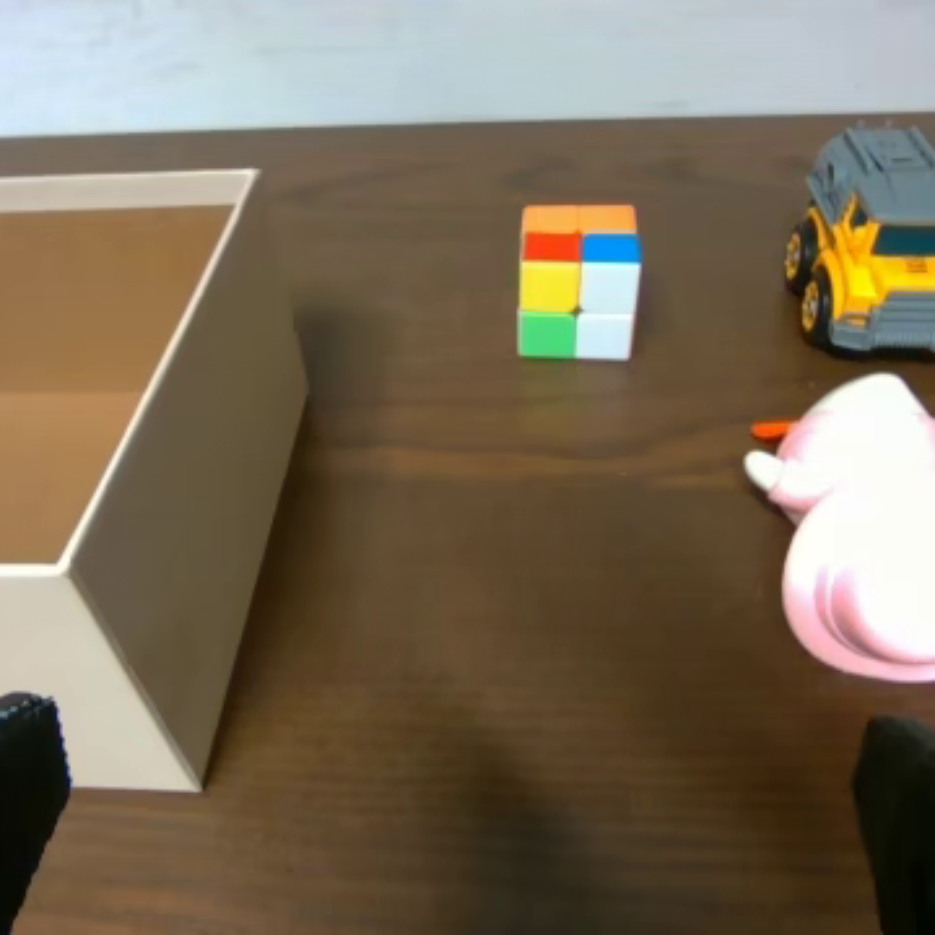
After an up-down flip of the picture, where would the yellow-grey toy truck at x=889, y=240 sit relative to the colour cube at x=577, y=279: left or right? right
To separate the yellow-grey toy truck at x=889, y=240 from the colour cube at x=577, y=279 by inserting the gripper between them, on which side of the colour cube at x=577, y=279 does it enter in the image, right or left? right
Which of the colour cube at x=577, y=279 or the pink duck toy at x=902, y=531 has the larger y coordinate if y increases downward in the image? the pink duck toy
